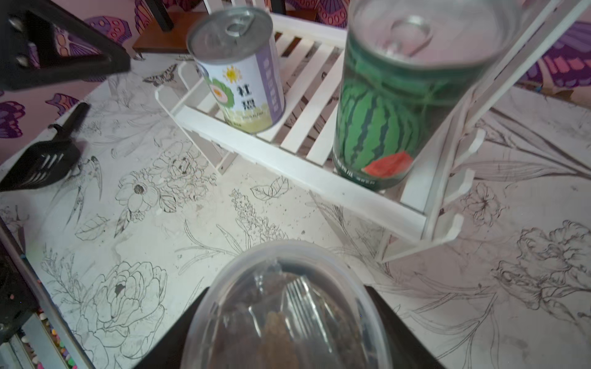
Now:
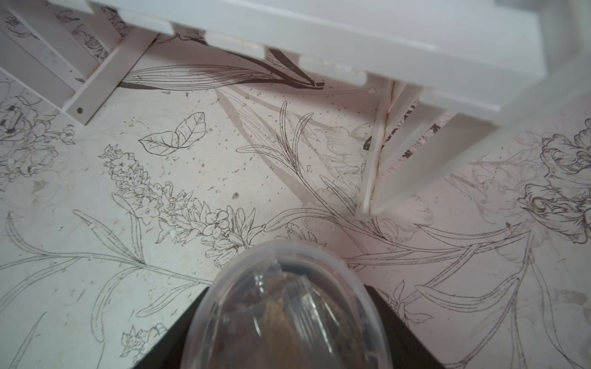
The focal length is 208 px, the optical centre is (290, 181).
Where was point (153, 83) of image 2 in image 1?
hidden
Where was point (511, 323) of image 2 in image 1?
[467, 347]
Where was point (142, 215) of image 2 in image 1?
[251, 234]
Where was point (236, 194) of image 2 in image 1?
[303, 231]
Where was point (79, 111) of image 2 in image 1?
[221, 168]
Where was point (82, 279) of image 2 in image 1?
[221, 263]
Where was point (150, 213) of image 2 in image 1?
[255, 233]
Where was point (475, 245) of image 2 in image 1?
[452, 293]
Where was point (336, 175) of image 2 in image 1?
[365, 230]
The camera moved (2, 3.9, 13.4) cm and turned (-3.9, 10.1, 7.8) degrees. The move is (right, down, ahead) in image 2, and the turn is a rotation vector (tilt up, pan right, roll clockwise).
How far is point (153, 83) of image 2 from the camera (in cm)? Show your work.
Match in image 1: hidden, so can't triangulate
Depth by eye ≈ 23.0 cm
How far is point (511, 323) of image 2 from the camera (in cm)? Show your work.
Match in image 1: (467, 347)
Lens distortion: small, but non-square pixels can throw off triangulation
Depth by eye ≈ 14.8 cm
